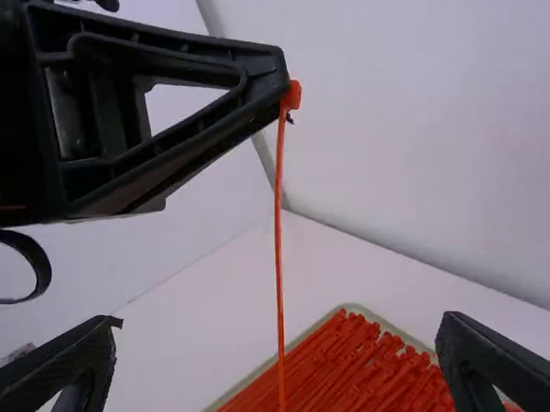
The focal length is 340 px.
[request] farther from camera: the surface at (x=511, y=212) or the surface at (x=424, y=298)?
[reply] surface at (x=424, y=298)
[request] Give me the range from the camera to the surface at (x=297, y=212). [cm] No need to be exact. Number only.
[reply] 89
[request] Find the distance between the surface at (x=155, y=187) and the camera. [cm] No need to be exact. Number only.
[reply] 12
